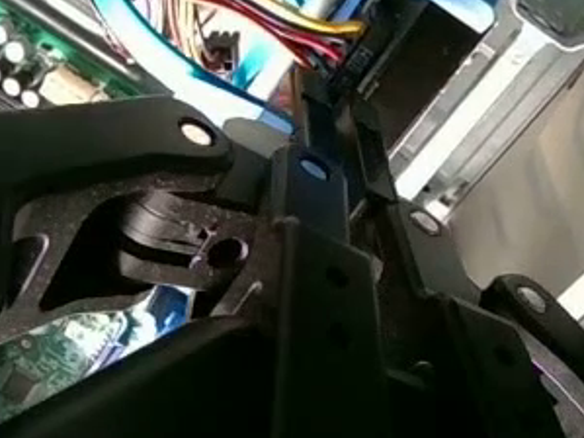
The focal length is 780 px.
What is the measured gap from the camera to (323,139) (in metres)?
0.138

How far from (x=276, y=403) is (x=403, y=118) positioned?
0.335 ft

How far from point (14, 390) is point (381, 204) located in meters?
0.341

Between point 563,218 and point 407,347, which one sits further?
point 563,218

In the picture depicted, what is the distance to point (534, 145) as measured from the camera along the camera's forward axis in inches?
11.66

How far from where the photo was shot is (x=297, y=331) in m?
0.084

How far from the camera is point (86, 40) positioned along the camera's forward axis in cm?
32.1

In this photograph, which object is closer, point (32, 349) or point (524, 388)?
point (524, 388)

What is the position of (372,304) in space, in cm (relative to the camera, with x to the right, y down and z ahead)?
(1.0, 1.0, 9.4)

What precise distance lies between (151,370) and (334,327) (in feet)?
0.069

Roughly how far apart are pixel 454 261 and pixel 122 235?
0.053m

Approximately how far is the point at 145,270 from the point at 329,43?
0.068 metres

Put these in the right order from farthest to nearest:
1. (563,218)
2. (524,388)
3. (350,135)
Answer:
1. (563,218)
2. (350,135)
3. (524,388)

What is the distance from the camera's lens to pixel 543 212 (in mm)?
255

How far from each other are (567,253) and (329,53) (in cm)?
10.7

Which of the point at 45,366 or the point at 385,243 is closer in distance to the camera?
the point at 385,243

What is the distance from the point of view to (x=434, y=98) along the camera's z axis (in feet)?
0.534

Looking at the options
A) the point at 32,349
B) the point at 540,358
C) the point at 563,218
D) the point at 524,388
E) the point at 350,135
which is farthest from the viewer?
the point at 32,349

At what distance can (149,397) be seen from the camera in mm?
76

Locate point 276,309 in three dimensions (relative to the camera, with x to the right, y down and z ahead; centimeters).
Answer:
(-0.2, 1.0, 8.8)

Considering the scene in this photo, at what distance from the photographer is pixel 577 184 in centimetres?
24.3

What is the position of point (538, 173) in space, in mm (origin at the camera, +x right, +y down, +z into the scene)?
(88, -17, 278)

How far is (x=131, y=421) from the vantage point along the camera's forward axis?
7.3 cm
